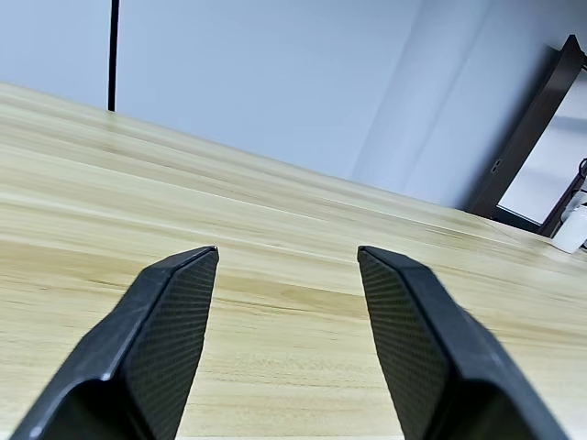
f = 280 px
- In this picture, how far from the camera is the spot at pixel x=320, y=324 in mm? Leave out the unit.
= 217
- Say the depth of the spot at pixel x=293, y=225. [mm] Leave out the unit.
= 389
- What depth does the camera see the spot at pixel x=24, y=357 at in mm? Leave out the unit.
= 135
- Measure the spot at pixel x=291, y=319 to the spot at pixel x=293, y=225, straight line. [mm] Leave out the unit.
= 193
